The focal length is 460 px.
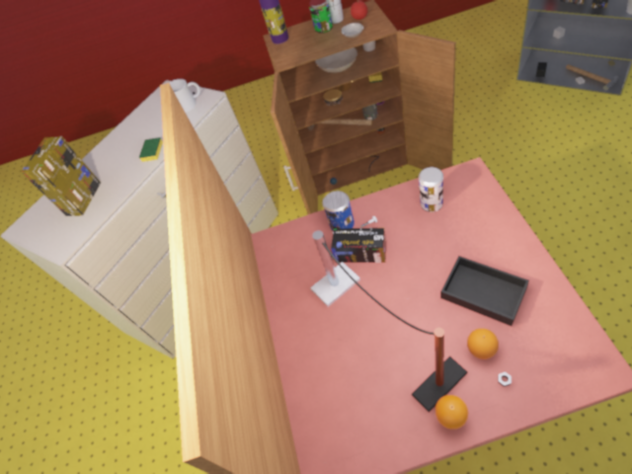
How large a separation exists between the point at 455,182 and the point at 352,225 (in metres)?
0.341

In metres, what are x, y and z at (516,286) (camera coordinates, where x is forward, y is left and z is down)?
(1.110, -0.497, 0.123)

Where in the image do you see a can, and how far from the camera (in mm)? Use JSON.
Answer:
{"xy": [431, 190], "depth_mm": 1227}

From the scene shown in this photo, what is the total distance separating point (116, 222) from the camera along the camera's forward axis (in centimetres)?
158.1

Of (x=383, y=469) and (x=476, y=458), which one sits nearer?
(x=383, y=469)

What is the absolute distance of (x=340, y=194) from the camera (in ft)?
4.180

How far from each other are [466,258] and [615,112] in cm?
184.5

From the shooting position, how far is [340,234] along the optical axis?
123.7cm

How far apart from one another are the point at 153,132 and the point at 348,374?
1.220 meters

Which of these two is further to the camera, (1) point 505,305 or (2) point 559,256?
(2) point 559,256

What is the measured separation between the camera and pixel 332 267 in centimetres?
114.6

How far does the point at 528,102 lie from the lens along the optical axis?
8.306ft

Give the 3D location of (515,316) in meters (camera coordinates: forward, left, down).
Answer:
(1.070, -0.477, 0.189)

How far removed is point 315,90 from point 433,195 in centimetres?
96.2

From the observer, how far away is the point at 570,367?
38.40 inches

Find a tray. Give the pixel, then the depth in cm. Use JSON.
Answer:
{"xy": [485, 289], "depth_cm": 112.5}

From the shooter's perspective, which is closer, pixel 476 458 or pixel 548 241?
pixel 476 458

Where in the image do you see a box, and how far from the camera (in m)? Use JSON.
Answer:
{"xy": [359, 245], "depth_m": 1.202}

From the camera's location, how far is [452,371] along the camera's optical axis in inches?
39.90

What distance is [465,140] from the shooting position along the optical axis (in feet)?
8.070
